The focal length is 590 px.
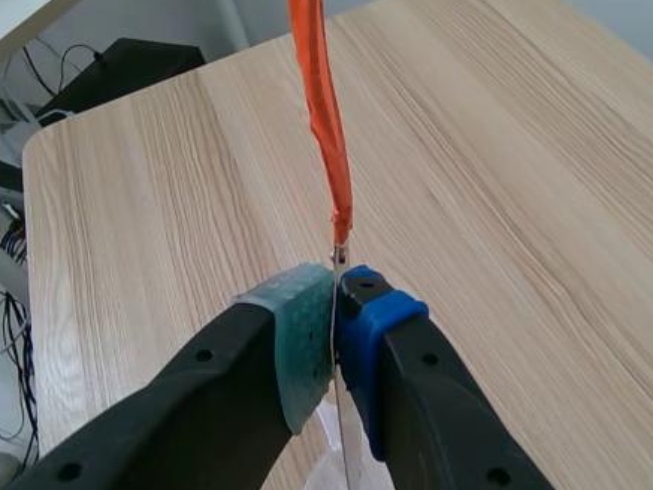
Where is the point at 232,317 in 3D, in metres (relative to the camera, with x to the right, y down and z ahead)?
(-0.016, 0.012, 0.101)

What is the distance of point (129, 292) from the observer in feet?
1.65

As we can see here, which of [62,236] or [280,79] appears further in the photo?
[280,79]

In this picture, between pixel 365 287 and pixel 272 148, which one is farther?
pixel 272 148

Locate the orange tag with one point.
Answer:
[317, 76]

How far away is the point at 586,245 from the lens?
0.42 meters

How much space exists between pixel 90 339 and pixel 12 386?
1.14 metres

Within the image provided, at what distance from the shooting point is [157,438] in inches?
2.89

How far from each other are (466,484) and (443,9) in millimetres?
678

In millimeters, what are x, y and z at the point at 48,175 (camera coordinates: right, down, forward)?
(-281, -70, 629)

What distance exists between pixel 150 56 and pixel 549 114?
0.98 meters

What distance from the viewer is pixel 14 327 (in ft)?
3.88

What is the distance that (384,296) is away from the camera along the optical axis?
0.11 meters

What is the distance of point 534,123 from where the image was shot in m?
0.52

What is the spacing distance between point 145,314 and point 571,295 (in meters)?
0.33

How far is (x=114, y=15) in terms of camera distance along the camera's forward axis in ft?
4.82

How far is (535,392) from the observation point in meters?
0.36

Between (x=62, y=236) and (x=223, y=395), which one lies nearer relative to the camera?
(x=223, y=395)
